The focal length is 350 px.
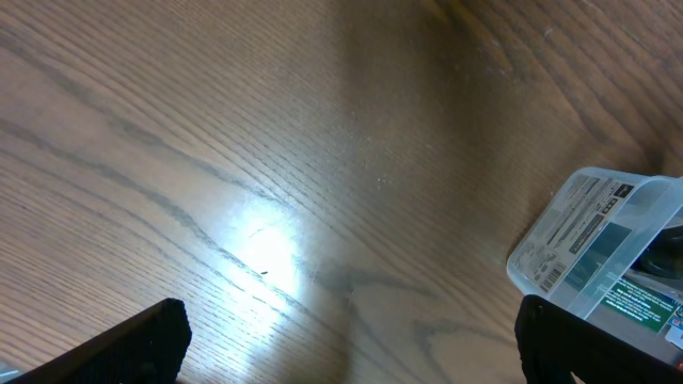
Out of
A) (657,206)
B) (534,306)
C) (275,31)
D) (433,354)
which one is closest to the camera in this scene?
(534,306)

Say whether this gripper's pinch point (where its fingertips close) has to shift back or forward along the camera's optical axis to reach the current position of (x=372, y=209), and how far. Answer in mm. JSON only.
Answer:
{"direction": "forward", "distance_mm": 187}

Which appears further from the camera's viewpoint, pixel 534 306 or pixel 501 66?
pixel 501 66

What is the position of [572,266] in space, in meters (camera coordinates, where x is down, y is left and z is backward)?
(0.048, -0.150, -0.225)

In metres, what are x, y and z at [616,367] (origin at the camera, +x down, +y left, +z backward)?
(0.031, -0.049, -0.061)

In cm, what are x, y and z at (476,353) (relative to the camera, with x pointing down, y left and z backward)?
(14.9, -12.3, -31.9)

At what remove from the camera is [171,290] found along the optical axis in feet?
0.97

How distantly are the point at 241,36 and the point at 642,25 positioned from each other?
0.29 metres

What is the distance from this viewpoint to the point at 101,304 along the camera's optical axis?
297 millimetres

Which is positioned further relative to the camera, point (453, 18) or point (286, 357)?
point (286, 357)

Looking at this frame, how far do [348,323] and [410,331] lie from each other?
0.06 m

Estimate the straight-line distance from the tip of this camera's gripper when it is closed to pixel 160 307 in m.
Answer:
0.05

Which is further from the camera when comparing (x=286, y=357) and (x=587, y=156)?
(x=286, y=357)

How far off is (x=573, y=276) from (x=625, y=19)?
194 mm

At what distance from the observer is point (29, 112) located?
257mm

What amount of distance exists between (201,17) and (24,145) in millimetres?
170

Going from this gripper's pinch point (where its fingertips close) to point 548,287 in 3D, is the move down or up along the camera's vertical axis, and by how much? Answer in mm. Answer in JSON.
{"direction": "down", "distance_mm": 31}

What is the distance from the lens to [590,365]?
6.7cm

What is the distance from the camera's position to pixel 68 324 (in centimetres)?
30.1

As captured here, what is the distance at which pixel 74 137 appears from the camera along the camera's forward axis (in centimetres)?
26.2

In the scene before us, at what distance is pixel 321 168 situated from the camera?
0.27m

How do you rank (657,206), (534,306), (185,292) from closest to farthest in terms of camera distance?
(534,306), (657,206), (185,292)

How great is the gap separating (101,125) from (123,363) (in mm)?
252

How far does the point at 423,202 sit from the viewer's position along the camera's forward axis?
11.10 inches

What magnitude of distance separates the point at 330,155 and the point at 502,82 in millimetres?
141

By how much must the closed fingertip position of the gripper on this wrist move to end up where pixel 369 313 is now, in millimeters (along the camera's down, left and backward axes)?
(72, -24, -210)

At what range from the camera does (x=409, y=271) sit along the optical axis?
29.7cm
